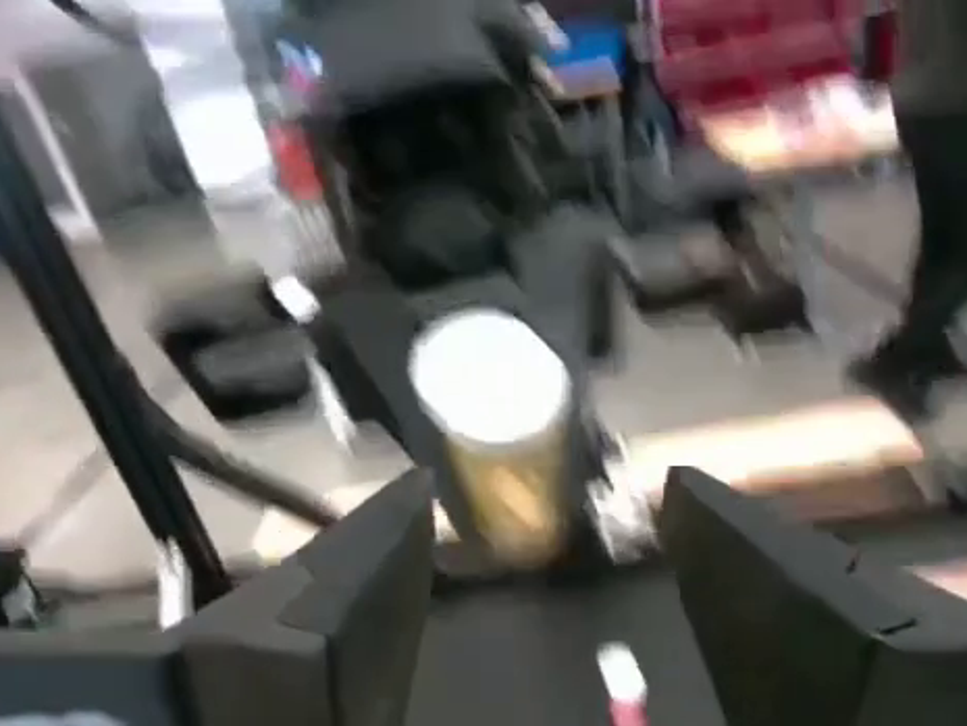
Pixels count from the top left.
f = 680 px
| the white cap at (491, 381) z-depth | 13.1cm |
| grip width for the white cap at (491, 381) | 2.7cm |
